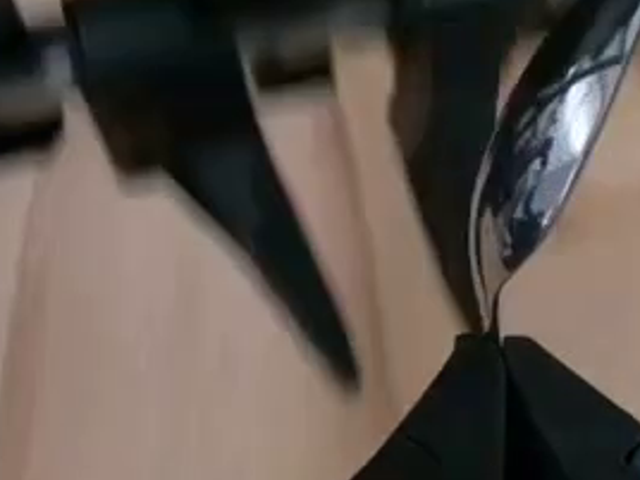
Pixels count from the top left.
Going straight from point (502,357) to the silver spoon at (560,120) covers 3.9 centimetres.
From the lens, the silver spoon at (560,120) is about 11.2 centimetres away.
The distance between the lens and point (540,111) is 11.3 centimetres.
